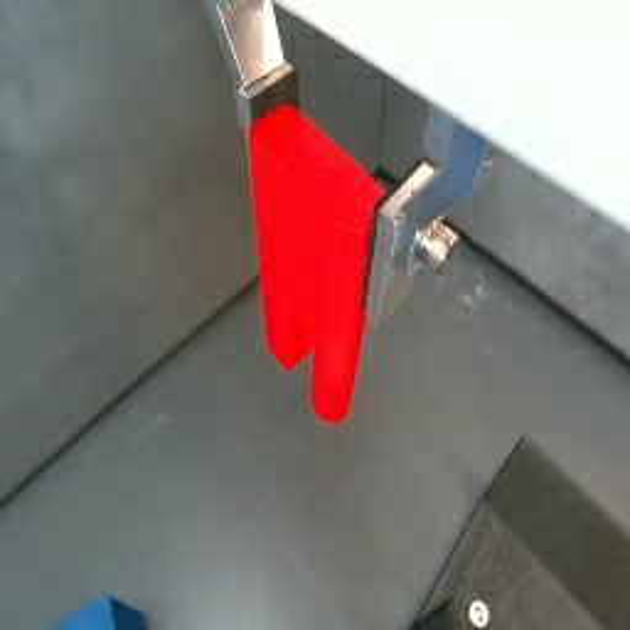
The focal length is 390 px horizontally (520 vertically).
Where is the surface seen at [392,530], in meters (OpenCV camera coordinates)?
(0.053, 0.101, 0.238)

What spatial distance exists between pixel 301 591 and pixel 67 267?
213 millimetres

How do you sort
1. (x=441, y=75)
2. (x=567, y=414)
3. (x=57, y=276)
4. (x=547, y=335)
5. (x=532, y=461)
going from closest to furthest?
(x=441, y=75)
(x=532, y=461)
(x=57, y=276)
(x=567, y=414)
(x=547, y=335)

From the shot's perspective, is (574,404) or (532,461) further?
(574,404)

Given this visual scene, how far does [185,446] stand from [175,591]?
0.07m

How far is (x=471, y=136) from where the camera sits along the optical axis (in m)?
0.09

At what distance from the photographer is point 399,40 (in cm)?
7.4

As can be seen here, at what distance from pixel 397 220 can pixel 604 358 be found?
0.29m

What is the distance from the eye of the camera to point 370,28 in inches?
3.07

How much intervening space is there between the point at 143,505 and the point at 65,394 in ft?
0.25

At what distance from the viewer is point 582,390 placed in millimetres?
284

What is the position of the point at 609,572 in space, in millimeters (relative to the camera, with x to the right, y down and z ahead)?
(163, 104, 206)

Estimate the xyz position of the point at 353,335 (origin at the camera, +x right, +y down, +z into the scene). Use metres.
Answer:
(0.017, 0.006, 0.147)

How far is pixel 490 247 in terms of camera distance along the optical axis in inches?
13.16

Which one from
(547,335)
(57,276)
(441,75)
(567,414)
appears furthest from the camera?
(547,335)

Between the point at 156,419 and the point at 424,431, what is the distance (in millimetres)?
189

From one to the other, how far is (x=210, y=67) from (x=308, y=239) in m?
0.22

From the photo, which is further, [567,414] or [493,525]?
[567,414]

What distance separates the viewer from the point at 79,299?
254 mm

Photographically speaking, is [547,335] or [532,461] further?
[547,335]

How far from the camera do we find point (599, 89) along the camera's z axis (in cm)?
5.4

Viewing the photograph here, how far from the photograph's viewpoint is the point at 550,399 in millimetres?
280

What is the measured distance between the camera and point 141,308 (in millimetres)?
275
